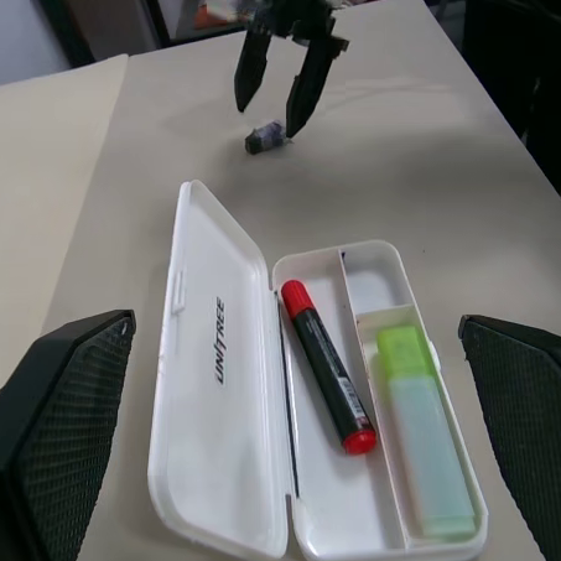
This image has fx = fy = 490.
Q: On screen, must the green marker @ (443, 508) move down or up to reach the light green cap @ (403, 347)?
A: Up
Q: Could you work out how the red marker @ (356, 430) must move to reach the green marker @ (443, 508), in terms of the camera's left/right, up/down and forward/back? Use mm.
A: Right 33 mm, then down 27 mm, then back 24 mm
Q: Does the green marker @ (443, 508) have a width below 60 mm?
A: Yes
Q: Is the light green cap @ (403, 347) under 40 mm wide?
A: Yes
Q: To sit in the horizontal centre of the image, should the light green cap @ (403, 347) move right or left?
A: Left
